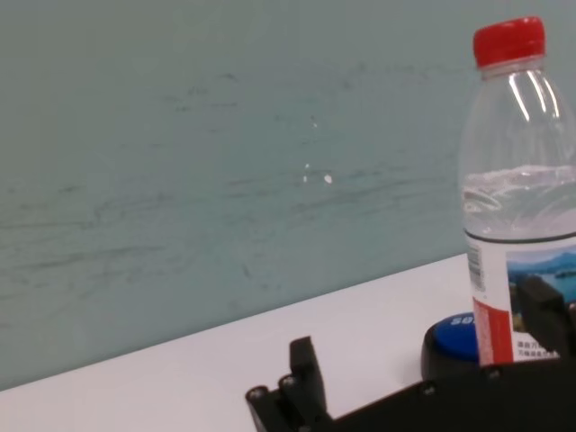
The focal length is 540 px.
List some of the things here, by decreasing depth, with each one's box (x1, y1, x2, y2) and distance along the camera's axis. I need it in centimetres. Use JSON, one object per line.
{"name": "blue and black round object", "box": [421, 312, 479, 380], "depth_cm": 35.9}
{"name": "clear plastic water bottle", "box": [459, 17, 576, 364], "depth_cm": 25.7}

